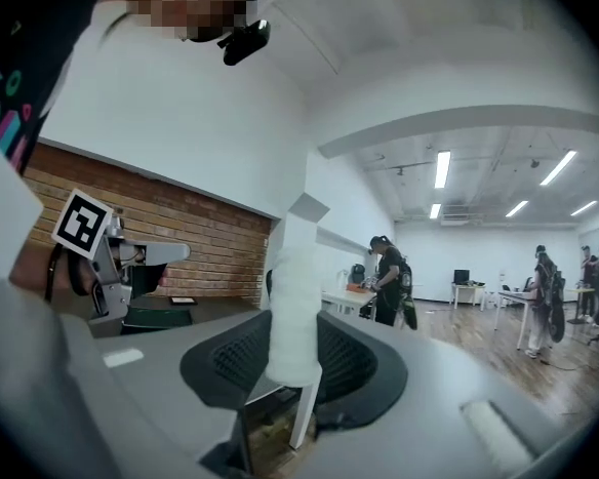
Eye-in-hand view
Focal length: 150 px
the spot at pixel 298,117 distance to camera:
1.44 m.
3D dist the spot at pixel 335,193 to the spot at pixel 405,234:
4.15 m.
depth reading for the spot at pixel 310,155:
1.26 m.
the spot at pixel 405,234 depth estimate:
4.71 m.
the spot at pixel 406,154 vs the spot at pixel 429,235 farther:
The spot at pixel 429,235.
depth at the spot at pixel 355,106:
1.09 m.
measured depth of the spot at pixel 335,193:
2.03 m.
